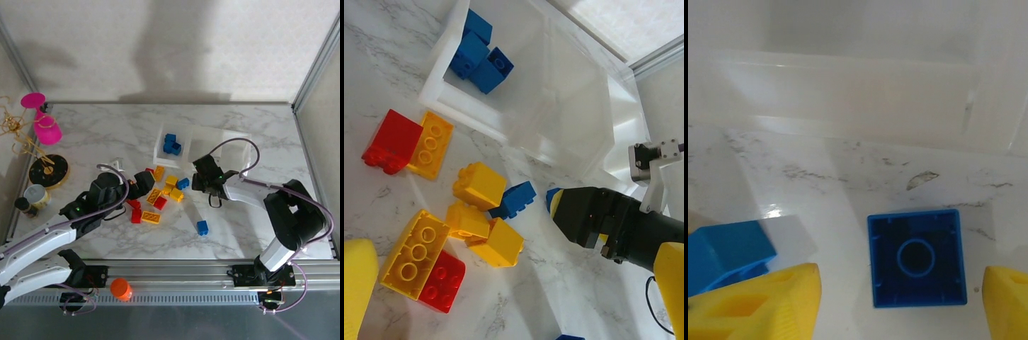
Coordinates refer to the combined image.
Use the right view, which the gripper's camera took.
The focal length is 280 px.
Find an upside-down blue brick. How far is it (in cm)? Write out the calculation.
Position in the image: (917, 258)
Edge pixels: (914, 211), (920, 306)
Apparent size = sqrt((920 - 914)^2 + (306 - 211)^2) = 95 px
Physical size ≈ 3.1 cm
Depth = focal length * physical size / apparent size = 280 * 3.1 / 95 = 9.1 cm
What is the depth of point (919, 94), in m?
0.08
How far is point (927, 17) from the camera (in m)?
0.12
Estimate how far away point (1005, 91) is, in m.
0.07
